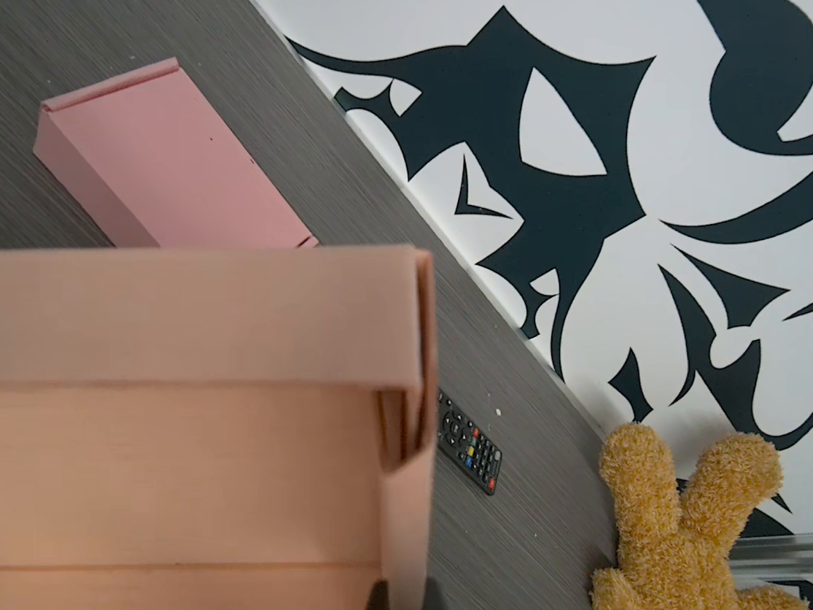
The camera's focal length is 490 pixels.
Is the half-formed peach corrugated-cardboard box located at x=74, y=512 to the left or right of the black remote located at x=462, y=439 in the image?
Answer: left
Measured against the black remote located at x=462, y=439, does the pink box located at x=137, y=144 sit left or right in the frame?
Answer: left
The pink box located at x=137, y=144 is fixed. To meet it, should the half-formed peach corrugated-cardboard box located at x=74, y=512 go farther from the camera or closer to the camera? Reply with one of those two words.
Answer: farther
In this photo, which way must the pink box located at x=137, y=144 travel vertically to reach the half-formed peach corrugated-cardboard box located at x=74, y=512: up or down?
Answer: down
Vertically in the frame, which direction is the black remote located at x=462, y=439 from the pink box located at x=137, y=144: down or up?
Answer: down
